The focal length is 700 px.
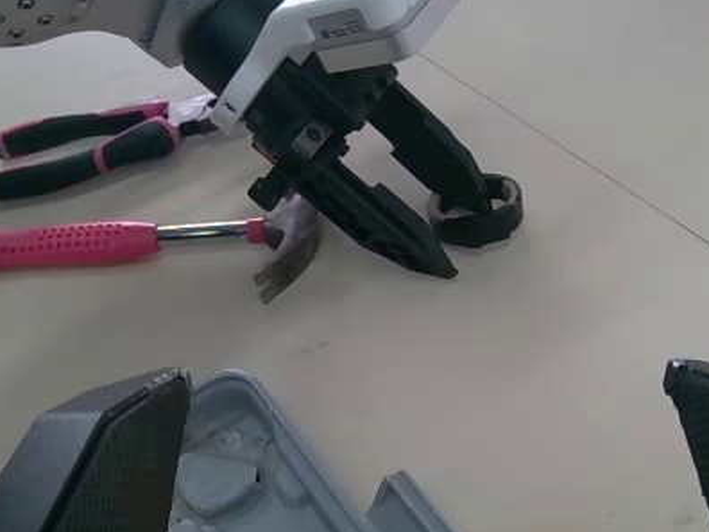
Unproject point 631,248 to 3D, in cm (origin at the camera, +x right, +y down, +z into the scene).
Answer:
(12.2, -0.8, 31.0)

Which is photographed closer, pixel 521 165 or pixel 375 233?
pixel 375 233

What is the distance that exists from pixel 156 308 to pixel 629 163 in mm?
237

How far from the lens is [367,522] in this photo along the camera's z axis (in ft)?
0.707

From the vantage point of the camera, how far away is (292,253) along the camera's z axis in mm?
310

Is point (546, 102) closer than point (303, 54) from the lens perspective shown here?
No

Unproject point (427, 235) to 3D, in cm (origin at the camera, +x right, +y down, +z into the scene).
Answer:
(3.0, -1.2, 29.7)

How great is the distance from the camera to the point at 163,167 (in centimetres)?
39.2

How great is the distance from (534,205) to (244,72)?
0.495 ft

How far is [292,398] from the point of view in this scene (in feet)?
0.890

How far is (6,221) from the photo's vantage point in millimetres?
376

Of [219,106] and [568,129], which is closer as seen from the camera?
[219,106]

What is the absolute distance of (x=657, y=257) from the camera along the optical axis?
30.5cm

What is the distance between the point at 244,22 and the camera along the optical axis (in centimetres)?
27.5

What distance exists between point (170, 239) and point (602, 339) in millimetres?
198

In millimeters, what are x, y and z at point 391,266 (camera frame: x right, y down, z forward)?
(16, 0, 318)

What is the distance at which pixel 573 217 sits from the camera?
327 mm

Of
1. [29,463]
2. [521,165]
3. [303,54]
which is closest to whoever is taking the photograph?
[29,463]

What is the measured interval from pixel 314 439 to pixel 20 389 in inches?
5.15

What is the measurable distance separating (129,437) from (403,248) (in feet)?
0.737

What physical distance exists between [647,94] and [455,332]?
199 mm

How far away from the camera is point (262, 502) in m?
0.231

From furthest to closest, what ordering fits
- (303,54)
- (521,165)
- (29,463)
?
(521,165)
(303,54)
(29,463)
